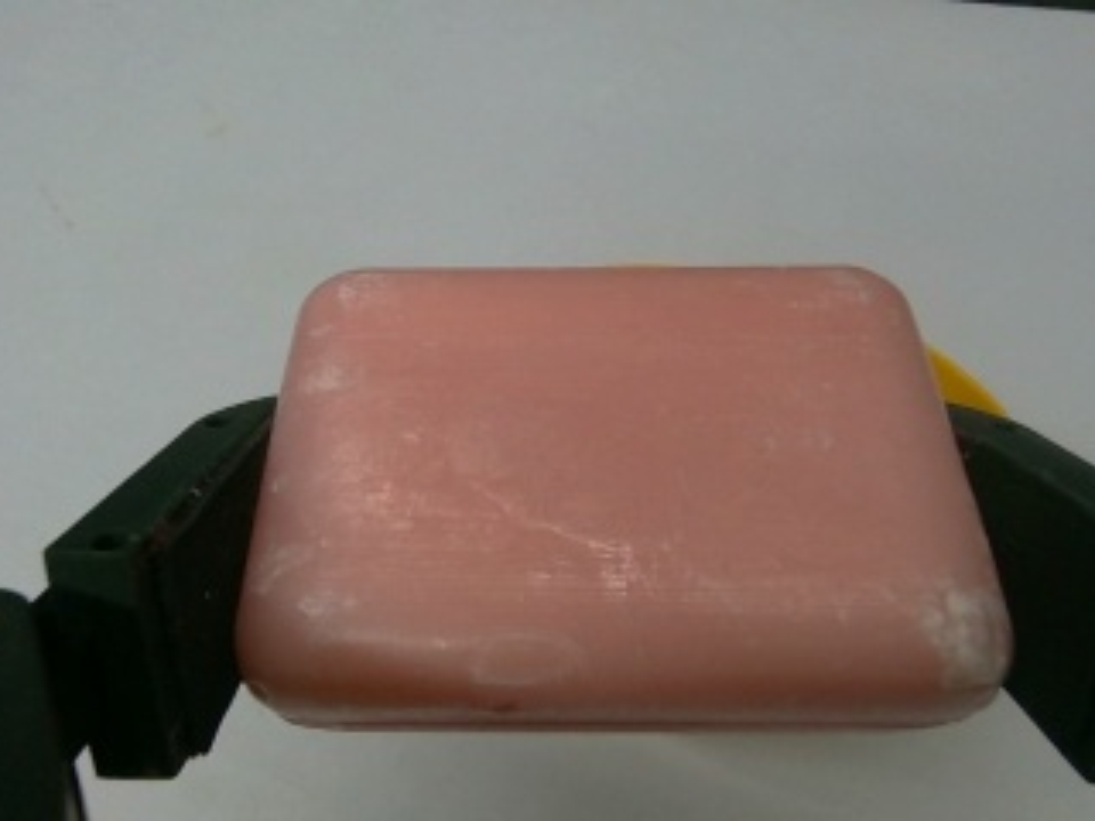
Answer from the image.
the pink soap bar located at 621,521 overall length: 7.1 cm
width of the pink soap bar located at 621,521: 4.9 cm
